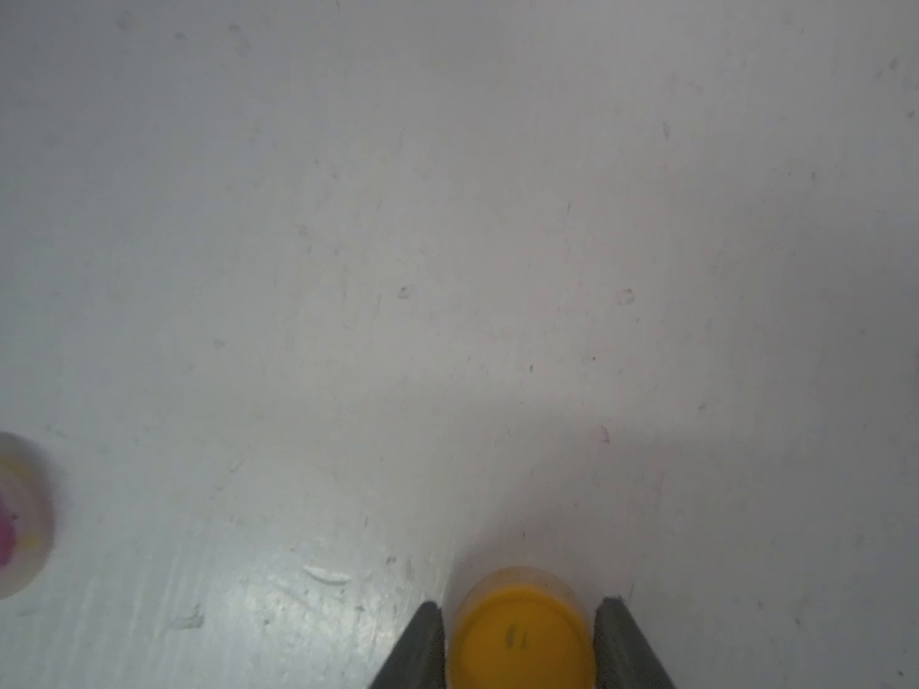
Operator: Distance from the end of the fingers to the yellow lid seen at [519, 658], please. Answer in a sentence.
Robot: The straight-line distance between the gripper tips and the yellow lid seen at [519, 658] is 0.8 centimeters.
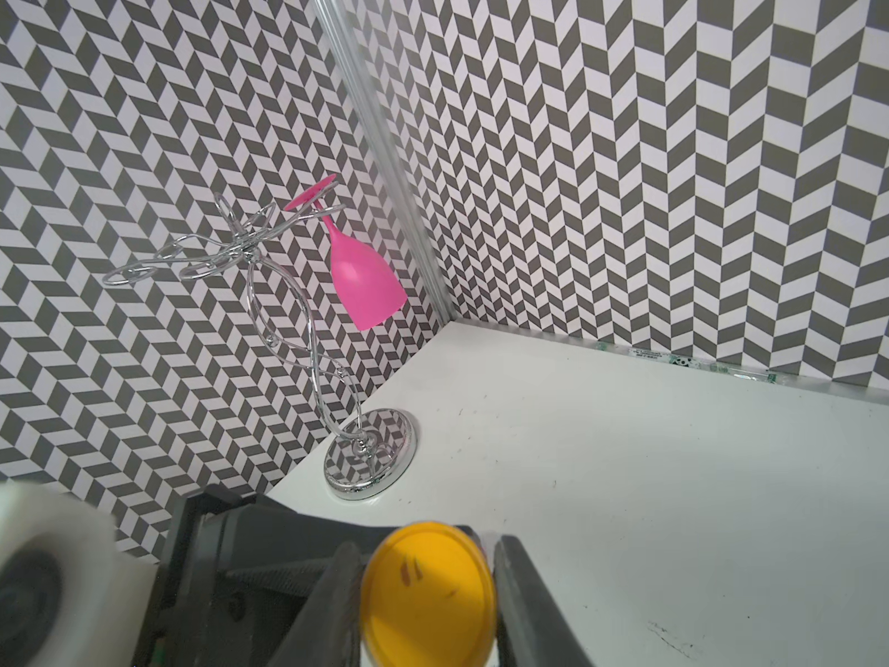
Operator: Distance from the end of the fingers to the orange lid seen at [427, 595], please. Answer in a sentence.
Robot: The straight-line distance between the gripper tips and the orange lid seen at [427, 595] is 0.9 centimeters.
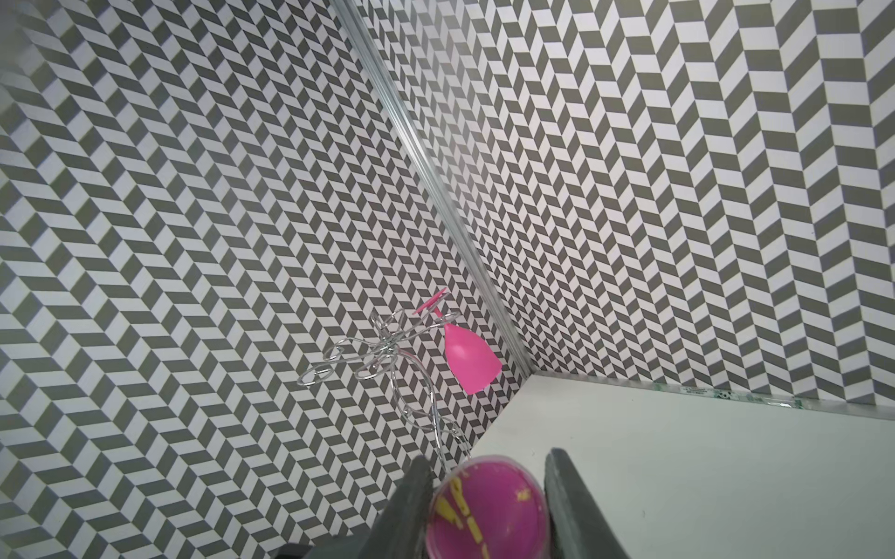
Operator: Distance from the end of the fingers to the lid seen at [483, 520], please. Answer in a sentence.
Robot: The straight-line distance between the gripper tips and the lid seen at [483, 520] is 1.6 centimeters.
